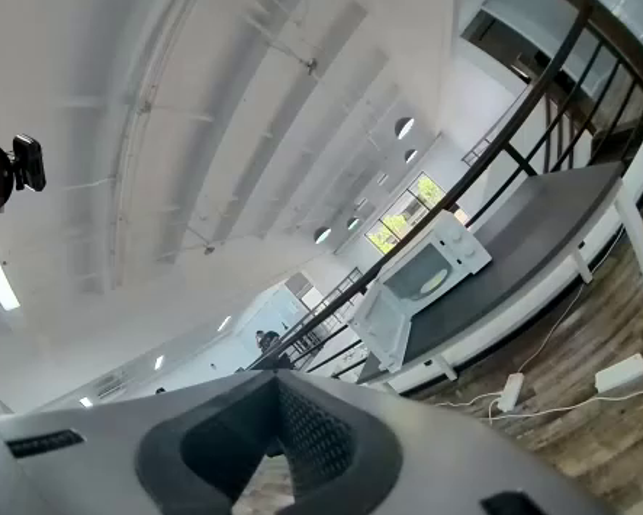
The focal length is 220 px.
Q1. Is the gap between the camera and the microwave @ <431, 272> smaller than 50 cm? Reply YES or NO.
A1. NO

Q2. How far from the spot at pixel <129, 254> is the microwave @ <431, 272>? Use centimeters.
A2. ~409.5 cm

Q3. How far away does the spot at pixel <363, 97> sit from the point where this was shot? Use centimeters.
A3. ~452.7 cm

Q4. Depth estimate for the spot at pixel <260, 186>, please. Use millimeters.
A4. ~4524 mm

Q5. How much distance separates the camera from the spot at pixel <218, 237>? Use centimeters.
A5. ~481.6 cm

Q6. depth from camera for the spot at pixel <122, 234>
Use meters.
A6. ~2.311 m

